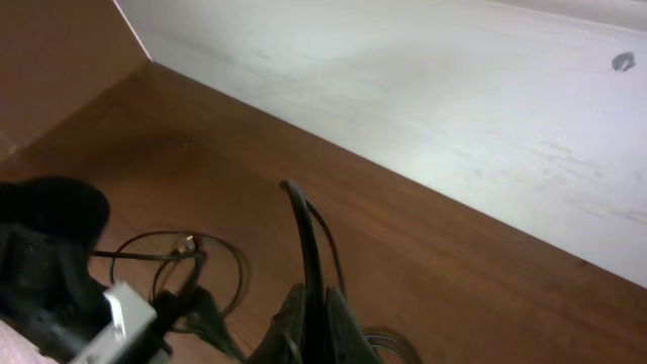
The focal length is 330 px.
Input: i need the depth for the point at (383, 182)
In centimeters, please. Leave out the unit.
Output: 66.5
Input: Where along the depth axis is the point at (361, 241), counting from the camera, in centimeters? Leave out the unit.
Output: 59.7
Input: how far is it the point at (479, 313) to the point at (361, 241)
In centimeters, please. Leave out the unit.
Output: 21.9
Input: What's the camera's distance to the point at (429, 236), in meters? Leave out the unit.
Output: 0.590
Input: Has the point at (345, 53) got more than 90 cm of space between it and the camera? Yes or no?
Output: no
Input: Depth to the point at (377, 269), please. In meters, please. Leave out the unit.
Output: 0.565
